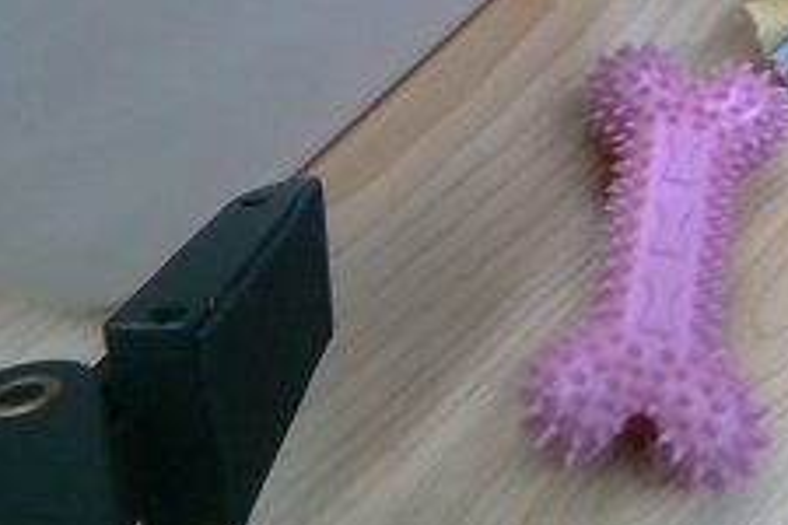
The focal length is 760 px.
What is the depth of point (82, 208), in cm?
15.7
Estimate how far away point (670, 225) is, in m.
0.190
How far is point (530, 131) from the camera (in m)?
0.235
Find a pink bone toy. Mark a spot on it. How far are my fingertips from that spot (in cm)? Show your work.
Where the fingertips would meet: pixel (576, 236), depth ≈ 11.4 cm
Pink bone toy: pixel (639, 376), depth ≈ 17.3 cm
Forward = object depth - fingertip depth = 17.3 - 11.4 = 5.9 cm
Right of the fingertips ≈ 1.9 cm
Down from the fingertips ≈ 3.6 cm
Distance = sqrt(forward^2 + right^2 + down^2) = sqrt(5.9^2 + 1.9^2 + 3.6^2) = 7.2 cm
